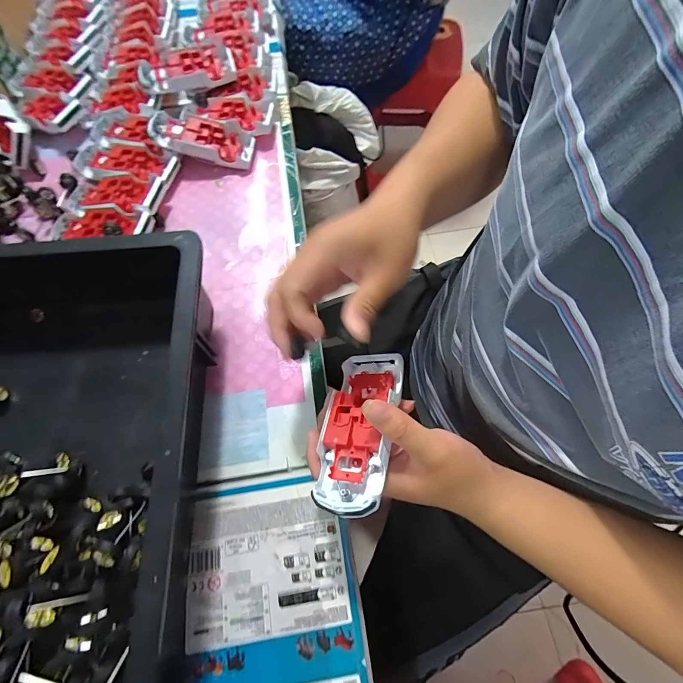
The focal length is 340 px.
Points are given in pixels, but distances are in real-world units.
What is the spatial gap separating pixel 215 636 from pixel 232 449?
143 mm

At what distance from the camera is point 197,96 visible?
50.2 centimetres

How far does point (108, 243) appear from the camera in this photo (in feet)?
1.004

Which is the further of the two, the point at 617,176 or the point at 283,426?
the point at 283,426

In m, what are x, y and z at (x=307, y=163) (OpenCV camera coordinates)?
(-0.085, -0.451, 0.857)

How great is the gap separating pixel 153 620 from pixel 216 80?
0.613 metres

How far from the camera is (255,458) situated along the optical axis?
12.79 inches

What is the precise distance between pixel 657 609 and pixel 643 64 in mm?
342

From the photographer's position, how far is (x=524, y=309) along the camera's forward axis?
251mm

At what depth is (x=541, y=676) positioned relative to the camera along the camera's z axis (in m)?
0.789

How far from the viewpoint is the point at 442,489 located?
0.241 metres

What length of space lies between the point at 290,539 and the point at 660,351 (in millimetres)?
298

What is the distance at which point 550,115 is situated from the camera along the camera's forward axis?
0.715ft

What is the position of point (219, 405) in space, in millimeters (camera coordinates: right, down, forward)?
(-125, 65, 346)

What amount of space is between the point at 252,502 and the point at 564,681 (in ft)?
3.175

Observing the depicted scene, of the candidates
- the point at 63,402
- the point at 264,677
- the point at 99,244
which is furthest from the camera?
the point at 63,402

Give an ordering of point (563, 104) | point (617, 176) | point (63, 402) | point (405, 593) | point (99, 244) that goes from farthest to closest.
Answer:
point (405, 593)
point (63, 402)
point (99, 244)
point (563, 104)
point (617, 176)

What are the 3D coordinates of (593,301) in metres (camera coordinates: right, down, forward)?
(0.158, -0.025, 0.213)

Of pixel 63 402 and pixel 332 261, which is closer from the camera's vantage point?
pixel 332 261

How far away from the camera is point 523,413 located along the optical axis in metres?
0.277

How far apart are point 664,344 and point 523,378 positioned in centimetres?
10.1

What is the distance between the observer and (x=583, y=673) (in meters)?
0.758

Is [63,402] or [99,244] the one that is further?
[63,402]
